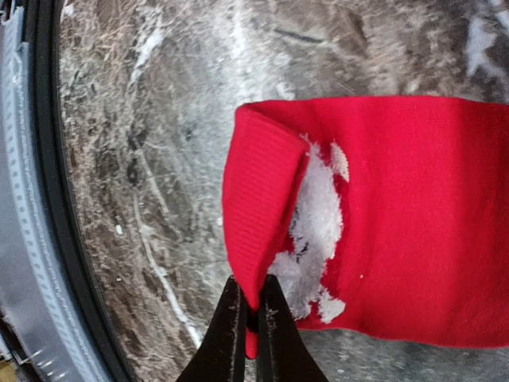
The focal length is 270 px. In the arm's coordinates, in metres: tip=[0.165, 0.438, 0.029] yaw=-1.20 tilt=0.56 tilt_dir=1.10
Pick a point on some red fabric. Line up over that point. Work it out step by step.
Red fabric: pixel (417, 270)
Spot straight below the gripper: (269, 264)
Offset right in the picture ≈ 0.050 m
Offset up in the picture ≈ 0.008 m (measured in the arm's xy plane; from this camera angle, the point appears below the landing spot)
Picture right, in the arm's axes = (cos(yaw), sin(yaw)) = (cos(-1.20), sin(-1.20)) = (0.362, -0.932)
Picture up, in the arm's axes = (-sin(yaw), cos(yaw)) = (0.932, 0.362)
Move = offset right × picture right + offset up × picture up = 0.050 × (0.362, -0.932) + 0.008 × (0.932, 0.362) = (0.026, -0.044) m
Target = tip + move = (0.165, 0.438) + (0.026, -0.044) = (0.191, 0.394) m
Distance to move = √(0.026² + (-0.044)²) = 0.051 m
Lined up before moving (within 0.02 m)? 0.051 ≥ 0.02, so no
